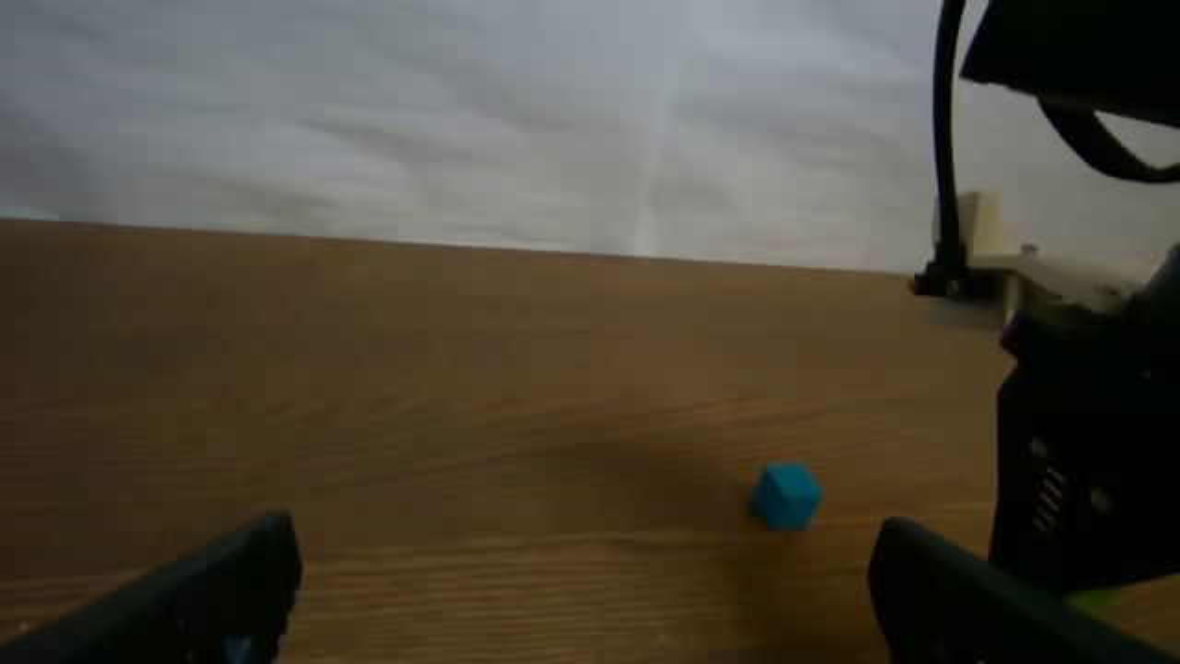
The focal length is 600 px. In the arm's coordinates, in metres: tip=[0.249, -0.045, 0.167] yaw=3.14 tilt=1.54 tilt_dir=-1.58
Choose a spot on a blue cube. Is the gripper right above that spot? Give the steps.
Blue cube: pixel (786, 495)
Spot straight below the gripper: below the picture
Gap right in the picture ≈ 0.134 m
Gap up in the picture ≈ 0.196 m
Picture right, in the arm's axes = (cos(yaw), sin(yaw)) = (cos(3.14), sin(3.14)) = (-1.000, 0.002)
Picture up, in the arm's axes = (-sin(yaw), cos(yaw)) = (-0.002, -1.000)
Move = gap right * picture right + gap up * picture up = 0.134 * (-1.000, 0.002) + 0.196 * (-0.002, -1.000) = (-0.134, -0.196) m
Target = tip + move = (0.249, -0.045) + (-0.134, -0.196) = (0.115, -0.241) m
Length of the move = sqrt((-0.134)^2 + (-0.196)^2) = 0.237 m
Lined up (within 0.02 m)? 0.237 >= 0.02, so no
